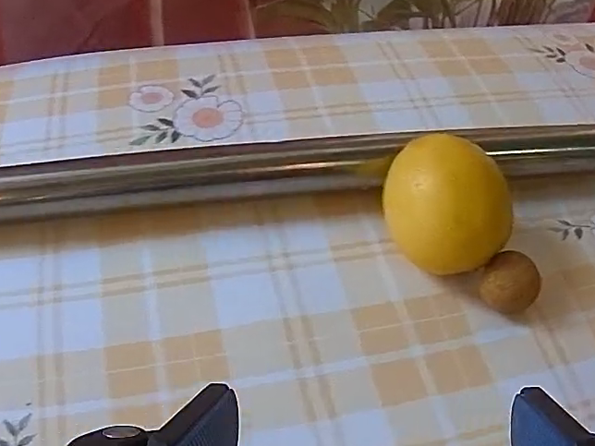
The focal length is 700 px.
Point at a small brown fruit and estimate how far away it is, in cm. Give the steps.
Location: (511, 280)
Edge pixels: (493, 309), (528, 256)
Size in the image = √((528 − 493)² + (309 − 256)²) = 64 px
Physical size ≈ 2.7 cm
Distance from the camera = focal length × physical size ÷ size in the image = 700 × 2.7 ÷ 64 = 29.5 cm
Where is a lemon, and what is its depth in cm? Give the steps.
Location: (443, 200)
Edge pixels: (431, 135), (462, 273)
Size in the image = √((462 − 431)² + (273 − 135)²) = 141 px
Physical size ≈ 6.1 cm
Distance from the camera = focal length × physical size ÷ size in the image = 700 × 6.1 ÷ 141 = 30.3 cm
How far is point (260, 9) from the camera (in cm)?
71.8
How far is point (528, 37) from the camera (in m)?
0.49
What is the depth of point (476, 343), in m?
0.29
